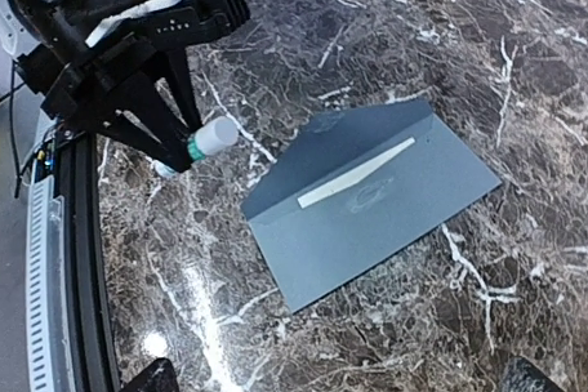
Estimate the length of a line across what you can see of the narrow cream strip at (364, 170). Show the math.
True size ≈ 12.3 cm
Edge pixels: (300, 204), (412, 145)
Size in pixels = √((412 - 300)² + (204 - 145)²) = 127 px
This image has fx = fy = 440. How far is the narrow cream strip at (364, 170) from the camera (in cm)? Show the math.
Depth = focal length × true size / size in pixels = 440 × 12.3 / 127 = 42.6 cm
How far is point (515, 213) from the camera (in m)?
0.365
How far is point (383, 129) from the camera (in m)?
0.442
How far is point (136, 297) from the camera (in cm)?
39.8
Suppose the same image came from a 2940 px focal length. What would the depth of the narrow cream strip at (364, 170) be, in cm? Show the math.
Depth = focal length × true size / size in pixels = 2940 × 12.3 / 127 = 284.7 cm
